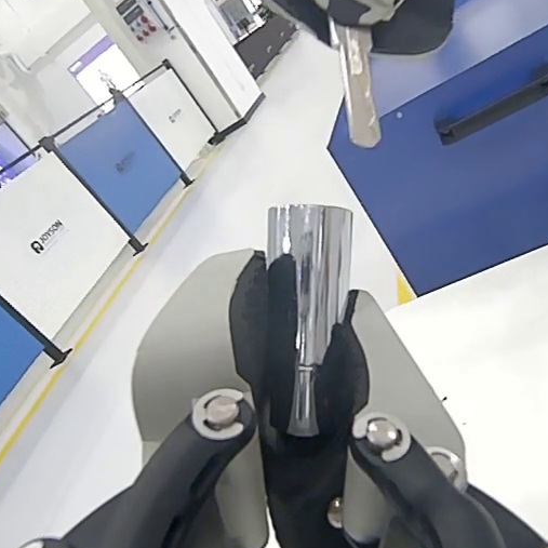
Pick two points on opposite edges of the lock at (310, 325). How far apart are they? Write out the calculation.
Real size ≈ 5.2 cm
Edge pixels: (310, 203), (310, 436)
Apparent size = 436 - 203 = 233 px
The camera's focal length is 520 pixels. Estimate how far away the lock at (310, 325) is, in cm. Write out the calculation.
Depth = focal length * real size / apparent size = 520 * 5.2 / 233 = 11.6 cm
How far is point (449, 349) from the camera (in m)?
0.59
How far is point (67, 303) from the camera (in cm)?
375.2
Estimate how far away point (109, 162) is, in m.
4.66
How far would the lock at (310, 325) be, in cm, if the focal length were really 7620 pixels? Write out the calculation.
Depth = focal length * real size / apparent size = 7620 * 5.2 / 233 = 170.1 cm
